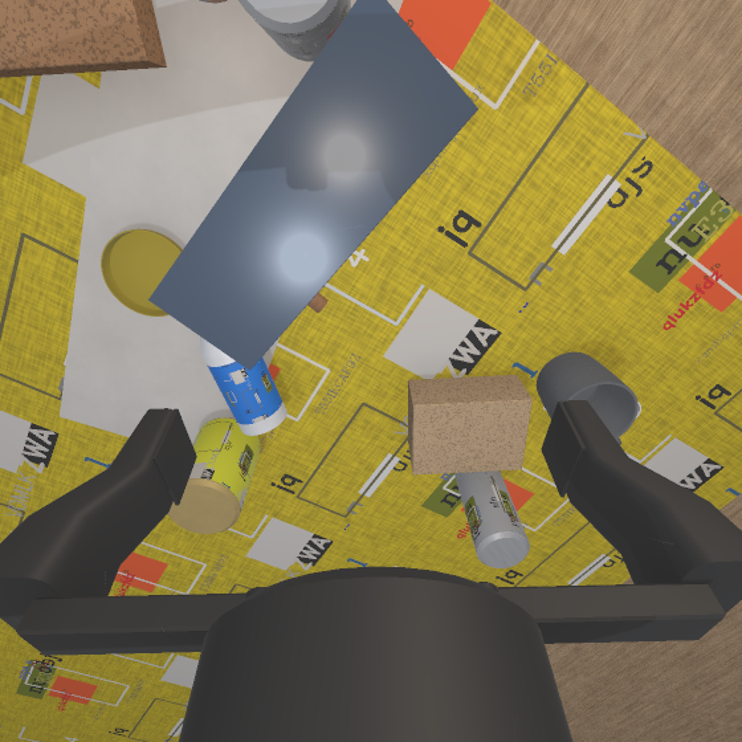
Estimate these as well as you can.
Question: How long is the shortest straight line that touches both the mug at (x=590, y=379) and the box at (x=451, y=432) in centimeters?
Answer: about 2.0 cm

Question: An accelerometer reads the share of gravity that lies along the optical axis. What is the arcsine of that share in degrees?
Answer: about 61 degrees

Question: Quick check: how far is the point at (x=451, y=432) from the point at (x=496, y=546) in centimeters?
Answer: about 11.8 cm

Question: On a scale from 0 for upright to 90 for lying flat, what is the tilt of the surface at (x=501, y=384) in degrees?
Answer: about 0 degrees

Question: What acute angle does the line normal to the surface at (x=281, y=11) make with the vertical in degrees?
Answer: about 0 degrees

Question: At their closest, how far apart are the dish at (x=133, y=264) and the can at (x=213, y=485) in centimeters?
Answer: about 13.3 cm

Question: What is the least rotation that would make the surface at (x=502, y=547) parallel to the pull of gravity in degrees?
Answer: about 90 degrees

